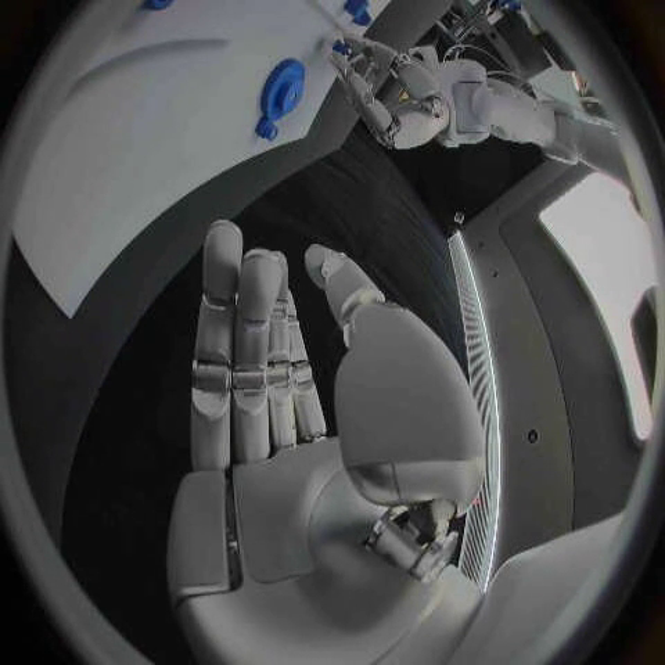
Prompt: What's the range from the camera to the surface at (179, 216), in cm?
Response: 14.3

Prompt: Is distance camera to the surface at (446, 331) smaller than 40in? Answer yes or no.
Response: No.

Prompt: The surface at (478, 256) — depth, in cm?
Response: 185.9

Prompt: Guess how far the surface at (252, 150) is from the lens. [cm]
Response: 17.4

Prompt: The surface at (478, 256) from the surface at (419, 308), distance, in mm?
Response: 1589

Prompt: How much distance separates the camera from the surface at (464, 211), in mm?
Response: 2110

